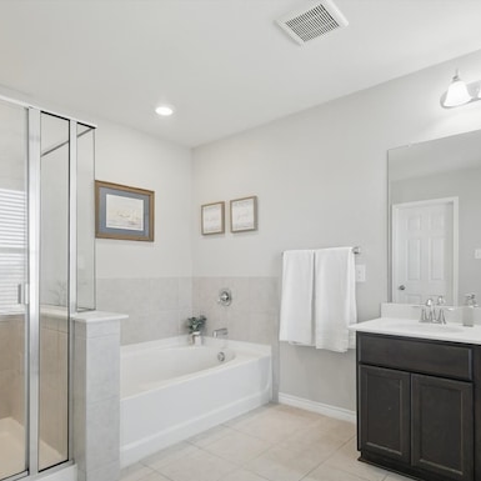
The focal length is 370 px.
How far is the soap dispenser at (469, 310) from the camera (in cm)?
223.8
